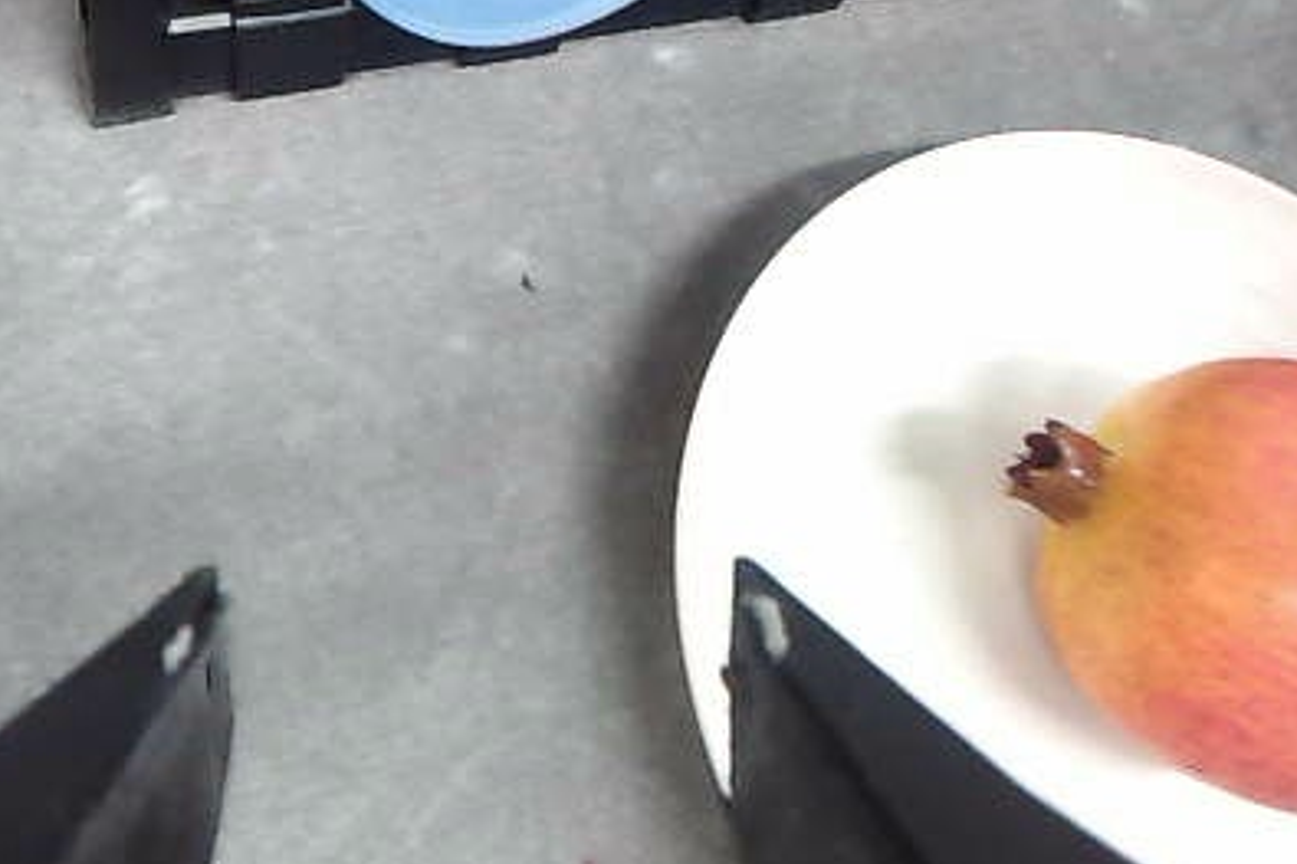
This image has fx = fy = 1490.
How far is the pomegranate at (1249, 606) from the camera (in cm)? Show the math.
Actual span: about 7.4 cm
Edges: (1249, 359), (1249, 796)
Span in the image = 796 - 359 = 437 px
Depth = focal length * actual span / span in the image = 1490 * 7.4 / 437 = 25.2 cm
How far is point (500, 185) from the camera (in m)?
0.323
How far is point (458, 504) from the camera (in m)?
0.291
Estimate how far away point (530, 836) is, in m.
0.269
